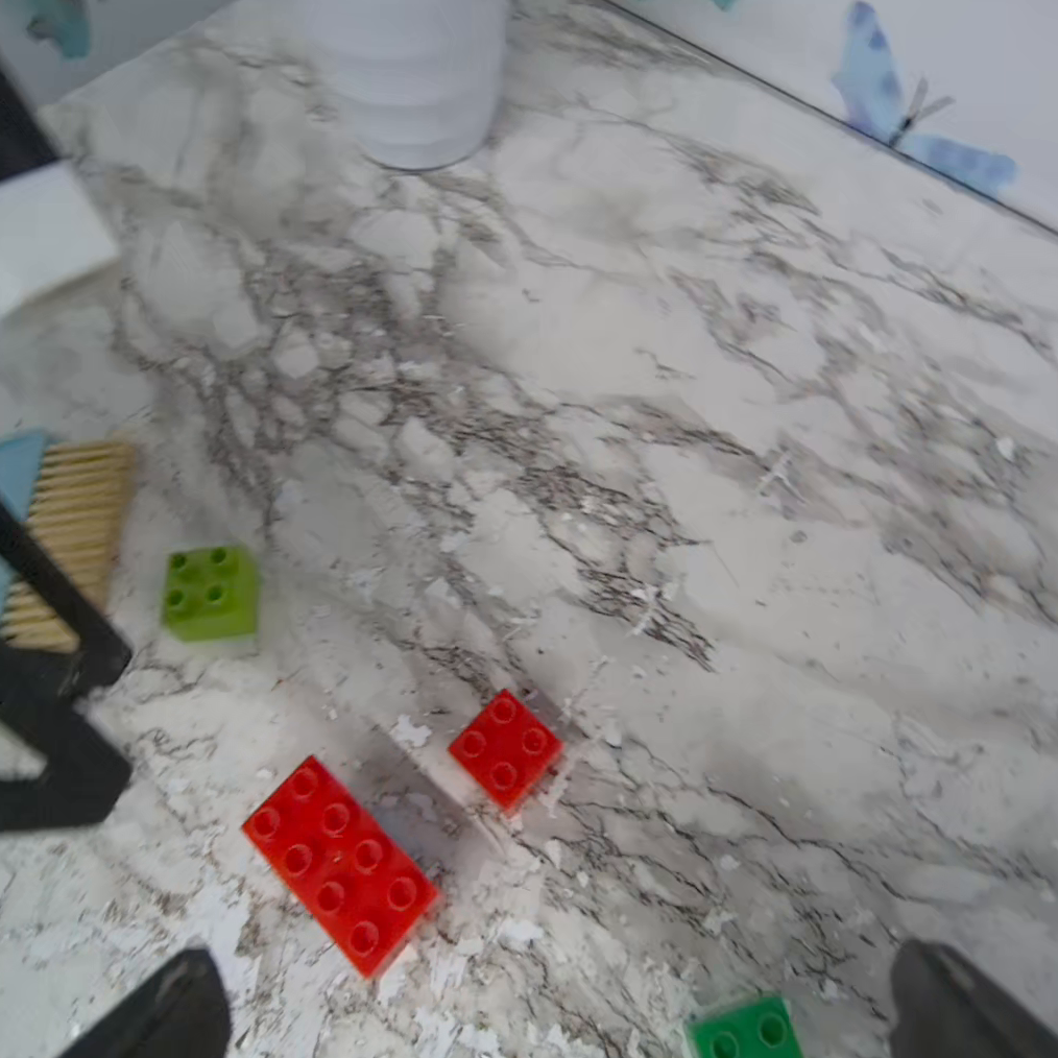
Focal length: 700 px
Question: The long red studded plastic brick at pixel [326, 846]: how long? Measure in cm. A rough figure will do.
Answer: 6 centimetres

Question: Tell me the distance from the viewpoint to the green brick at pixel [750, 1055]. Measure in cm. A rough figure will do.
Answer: 22 centimetres

